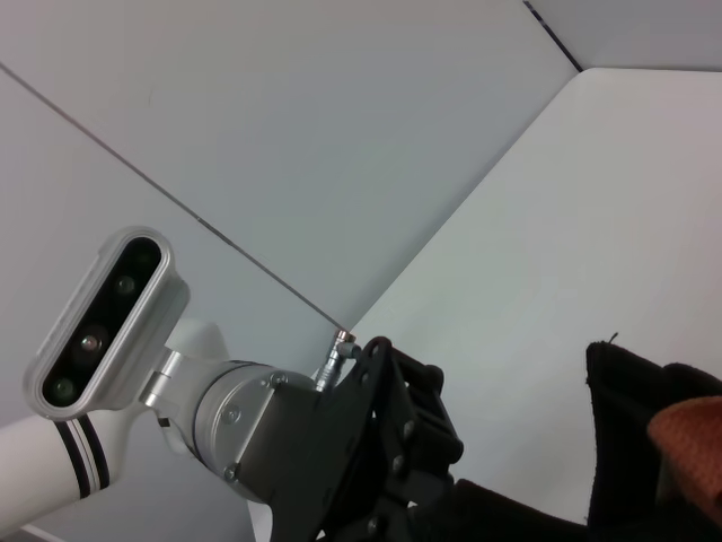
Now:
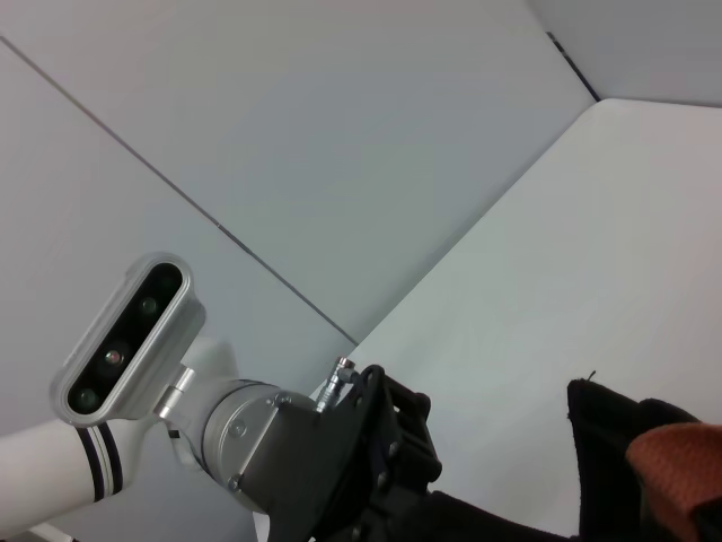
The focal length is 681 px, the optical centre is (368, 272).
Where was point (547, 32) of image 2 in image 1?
[525, 2]
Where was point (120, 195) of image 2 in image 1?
[96, 189]
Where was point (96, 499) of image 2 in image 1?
[82, 496]
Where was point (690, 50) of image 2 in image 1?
[672, 11]
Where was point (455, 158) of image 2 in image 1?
[438, 136]
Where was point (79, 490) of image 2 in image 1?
[63, 488]
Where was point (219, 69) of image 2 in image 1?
[191, 54]
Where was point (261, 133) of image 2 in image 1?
[238, 119]
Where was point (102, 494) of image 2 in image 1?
[87, 490]
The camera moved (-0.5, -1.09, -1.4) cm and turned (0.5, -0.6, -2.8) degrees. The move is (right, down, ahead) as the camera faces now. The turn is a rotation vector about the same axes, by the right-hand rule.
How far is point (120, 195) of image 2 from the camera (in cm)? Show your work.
Same point in image 1: (96, 189)
Lens distortion: small
Without the rotation = (96, 189) rotated by (-0.5, 0.6, 2.8) degrees = (109, 182)
Disparity in y = 182 − 195 = -13 px
Pixels from centre = 182 − 272 = -90 px
Depth = (focal length × move down − pixels from centre × move ahead) ÷ disparity = (681 × (-1.09) − (-90) × (-1.4)) ÷ (-13) = (-742.29 − 126) ÷ (-13) = -868.29 ÷ (-13) = 66.8 cm
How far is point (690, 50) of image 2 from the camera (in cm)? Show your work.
Same point in image 1: (672, 11)
Lens distortion: small
Without the rotation = (672, 11) rotated by (-0.5, 0.6, 2.8) degrees = (692, 32)
Disparity in y = 32 − 50 = -18 px
Pixels from centre = 32 − 272 = -240 px
Depth = (focal length × move down − pixels from centre × move ahead) ÷ disparity = (681 × (-1.09) − (-240) × (-1.4)) ÷ (-18) = (-742.29 − 336) ÷ (-18) = -1078.29 ÷ (-18) = 59.9 cm
